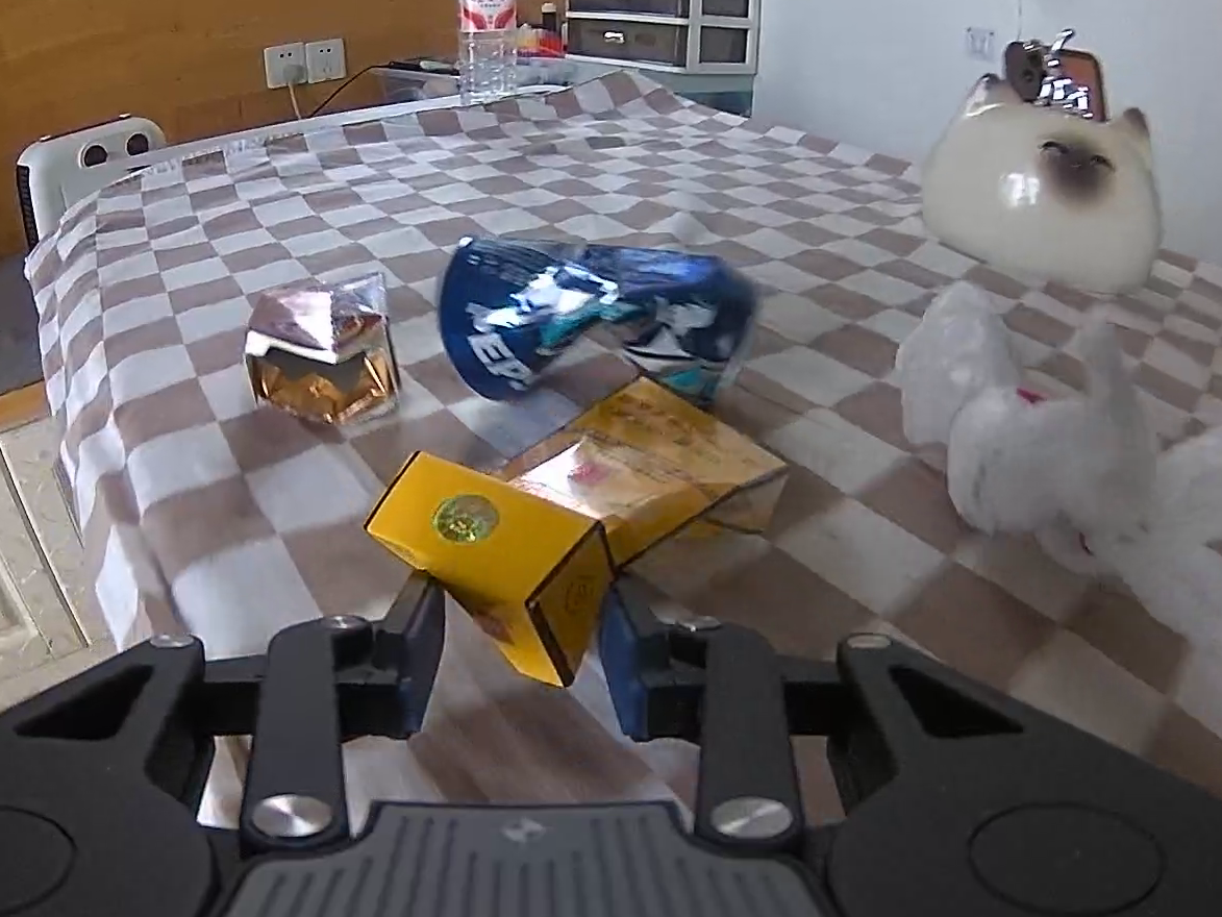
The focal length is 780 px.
Any idea how wide the crumpled foil wrapper at (323,358) is? A rough figure will do.
Around 5 centimetres
Can you tell me which is farther away, the checkered tabletop at (732,192) or the yellow carton at (493,536)?
The checkered tabletop
Where along the depth axis is the crumpled foil wrapper at (323,358), counting from the camera? A rough figure will do.
Around 26 centimetres
